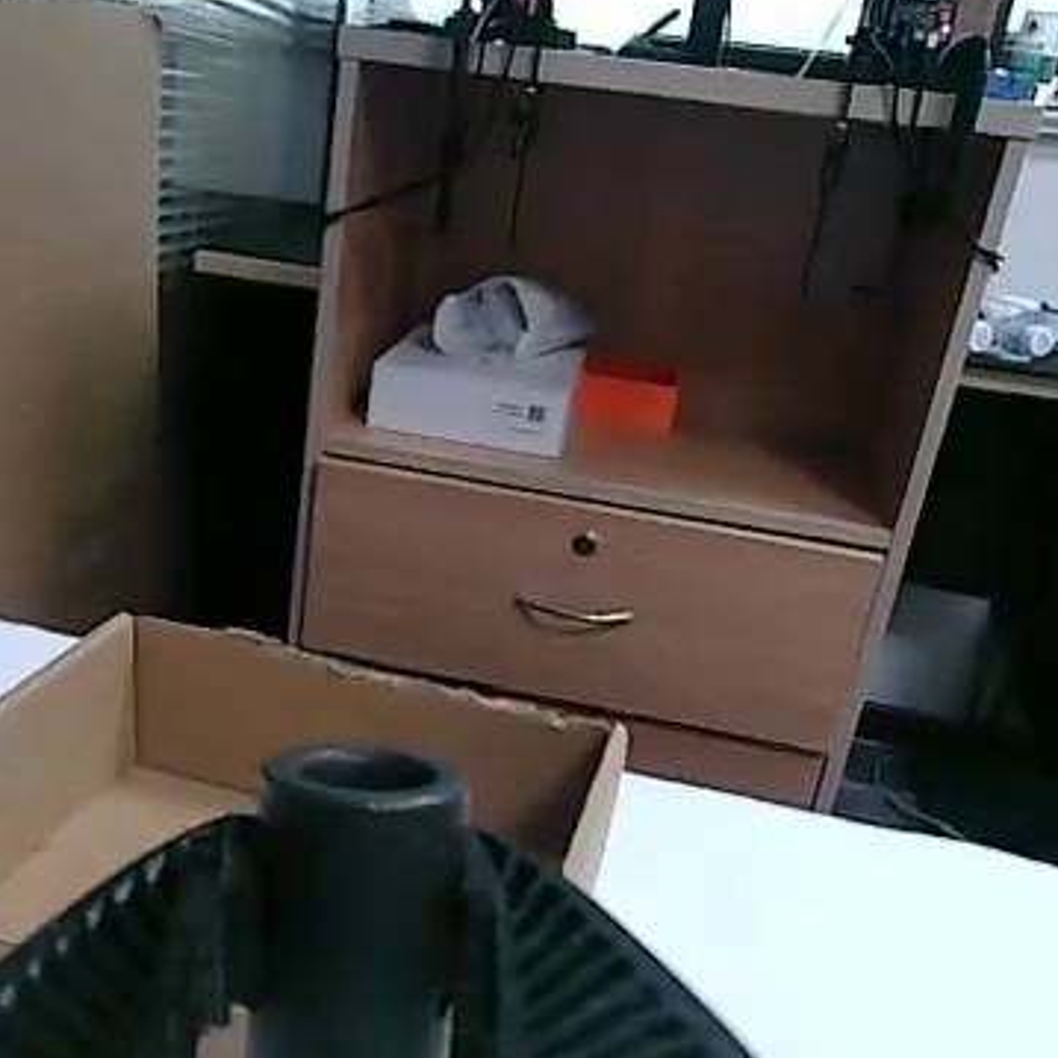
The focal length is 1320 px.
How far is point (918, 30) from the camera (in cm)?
102.2
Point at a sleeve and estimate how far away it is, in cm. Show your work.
Position in the image: (361, 956)
Opposite edges: (263, 958), (457, 970)
Size in pixels = √((457 − 263)² + (970 − 958)²) = 194 px
Actual size ≈ 1.9 cm
Distance from the camera = focal length × actual size / size in pixels = 1320 × 1.9 / 194 = 12.9 cm
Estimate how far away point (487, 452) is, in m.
1.228
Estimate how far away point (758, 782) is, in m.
1.225
